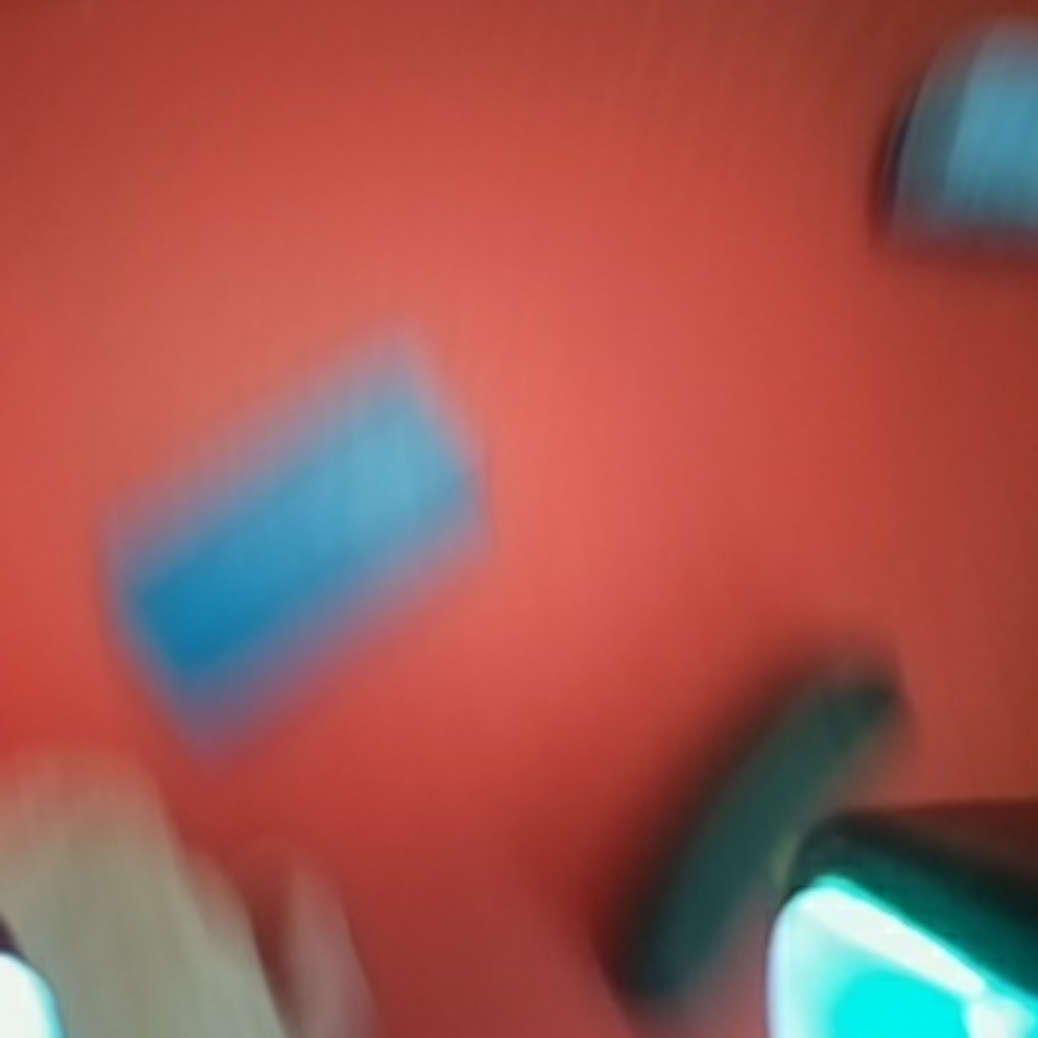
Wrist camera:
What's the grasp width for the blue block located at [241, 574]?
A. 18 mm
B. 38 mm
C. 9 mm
B.
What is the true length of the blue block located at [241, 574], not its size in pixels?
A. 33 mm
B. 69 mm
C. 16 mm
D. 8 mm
B.
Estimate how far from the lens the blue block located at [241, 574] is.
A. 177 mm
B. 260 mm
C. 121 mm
A.
